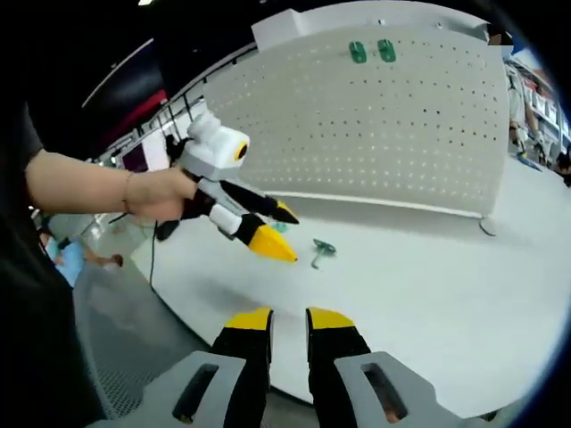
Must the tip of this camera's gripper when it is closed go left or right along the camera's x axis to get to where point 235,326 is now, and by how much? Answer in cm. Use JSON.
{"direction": "left", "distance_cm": 3.7}

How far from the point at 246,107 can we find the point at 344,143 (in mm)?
249

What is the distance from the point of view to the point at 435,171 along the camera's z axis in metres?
0.272

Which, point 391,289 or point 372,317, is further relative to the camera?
point 391,289

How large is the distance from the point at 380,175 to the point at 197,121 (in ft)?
1.100

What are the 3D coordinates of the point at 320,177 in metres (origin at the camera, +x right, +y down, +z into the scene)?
(0.074, -0.098, 0.423)

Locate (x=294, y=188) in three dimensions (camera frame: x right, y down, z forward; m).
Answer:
(0.016, -0.082, 0.481)

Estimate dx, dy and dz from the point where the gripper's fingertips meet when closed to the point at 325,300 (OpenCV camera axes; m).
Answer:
(0.039, 0.053, 0.112)

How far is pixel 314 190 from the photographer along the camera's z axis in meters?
0.455

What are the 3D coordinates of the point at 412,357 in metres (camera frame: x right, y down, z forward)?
(0.140, 0.155, 0.137)

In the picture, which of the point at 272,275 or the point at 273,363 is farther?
the point at 272,275

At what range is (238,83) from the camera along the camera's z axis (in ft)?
1.164

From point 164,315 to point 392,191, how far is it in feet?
1.676

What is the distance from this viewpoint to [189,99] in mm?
3891

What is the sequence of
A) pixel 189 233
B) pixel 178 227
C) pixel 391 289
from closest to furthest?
pixel 391 289 < pixel 189 233 < pixel 178 227

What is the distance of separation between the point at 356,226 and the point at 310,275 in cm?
13.7

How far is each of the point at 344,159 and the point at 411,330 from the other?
1.081 ft

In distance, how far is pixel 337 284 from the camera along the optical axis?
0.834 ft

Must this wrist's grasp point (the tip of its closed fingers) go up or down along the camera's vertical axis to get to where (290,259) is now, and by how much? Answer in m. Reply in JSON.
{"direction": "up", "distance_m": 0.019}

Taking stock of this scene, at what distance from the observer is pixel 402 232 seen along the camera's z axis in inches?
11.77

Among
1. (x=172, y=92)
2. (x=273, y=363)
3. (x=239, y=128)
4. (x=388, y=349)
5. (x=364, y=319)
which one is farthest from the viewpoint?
(x=172, y=92)

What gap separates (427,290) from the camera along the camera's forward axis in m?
0.197

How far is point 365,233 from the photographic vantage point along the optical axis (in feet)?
1.063

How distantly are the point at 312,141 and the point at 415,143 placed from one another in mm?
211

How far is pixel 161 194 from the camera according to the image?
0.184 metres

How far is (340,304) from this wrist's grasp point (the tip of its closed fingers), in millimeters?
128

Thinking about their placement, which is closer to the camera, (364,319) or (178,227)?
(364,319)
